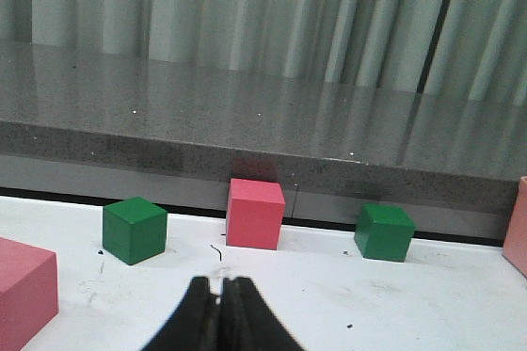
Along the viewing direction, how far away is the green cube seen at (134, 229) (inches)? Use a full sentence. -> The depth of the green cube seen at (134, 229) is 18 inches.
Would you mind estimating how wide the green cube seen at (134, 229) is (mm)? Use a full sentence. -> The green cube seen at (134, 229) is approximately 64 millimetres in width.
